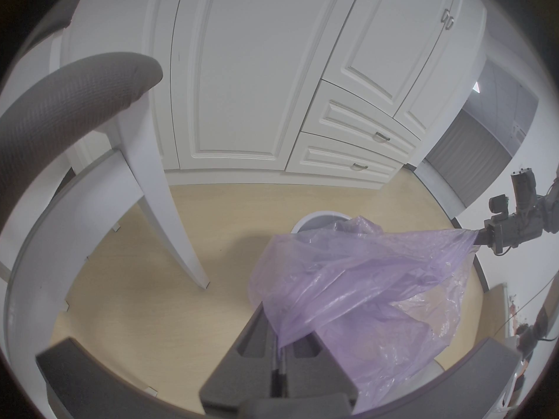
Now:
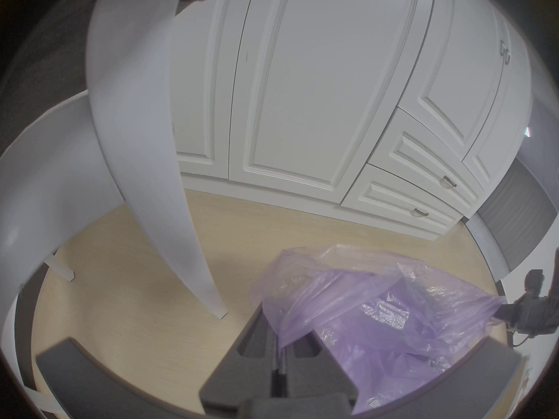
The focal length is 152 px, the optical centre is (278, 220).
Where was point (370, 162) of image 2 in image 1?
[303, 130]
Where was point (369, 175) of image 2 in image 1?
[305, 141]
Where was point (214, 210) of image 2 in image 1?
[174, 200]
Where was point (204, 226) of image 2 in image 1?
hidden
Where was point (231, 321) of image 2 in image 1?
[214, 287]
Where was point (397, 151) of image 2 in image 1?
[326, 117]
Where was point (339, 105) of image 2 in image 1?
[267, 86]
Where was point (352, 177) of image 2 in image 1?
[290, 145]
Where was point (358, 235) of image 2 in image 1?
[306, 194]
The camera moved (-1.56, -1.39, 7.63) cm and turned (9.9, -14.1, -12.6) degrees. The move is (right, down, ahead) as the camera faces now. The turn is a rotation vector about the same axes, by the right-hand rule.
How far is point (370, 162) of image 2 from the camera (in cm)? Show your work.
In image 1: (303, 130)
Lens distortion: too large to triangulate
Depth ≈ 40.0 cm
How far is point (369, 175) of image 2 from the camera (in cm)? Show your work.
In image 1: (305, 141)
Lens distortion: too large to triangulate
Depth ≈ 43.1 cm
